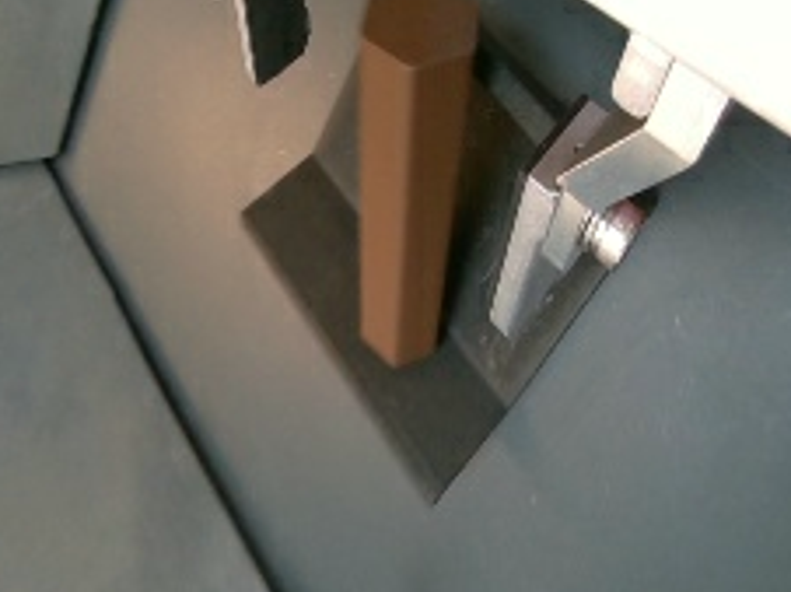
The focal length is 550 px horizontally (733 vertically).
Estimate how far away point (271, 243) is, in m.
0.23
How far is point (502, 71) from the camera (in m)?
0.15
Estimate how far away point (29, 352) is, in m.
0.33
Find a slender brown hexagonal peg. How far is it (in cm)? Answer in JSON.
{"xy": [418, 36], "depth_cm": 13.6}
